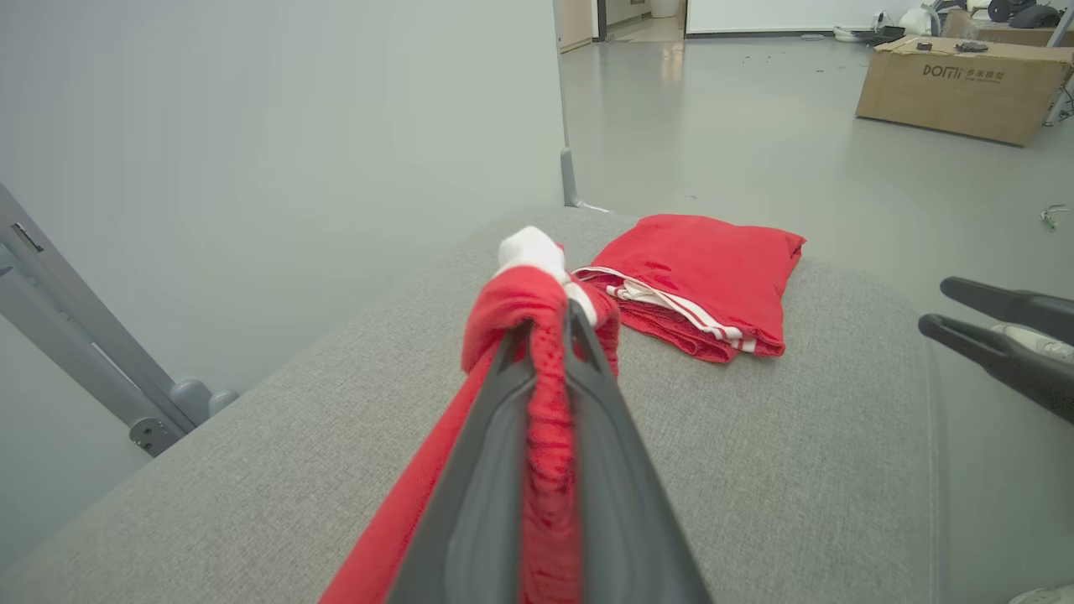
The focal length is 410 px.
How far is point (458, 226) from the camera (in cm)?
91.1
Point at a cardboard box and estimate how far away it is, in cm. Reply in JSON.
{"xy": [957, 85], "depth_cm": 135.4}
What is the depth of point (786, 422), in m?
0.27
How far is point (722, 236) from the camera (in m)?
0.41
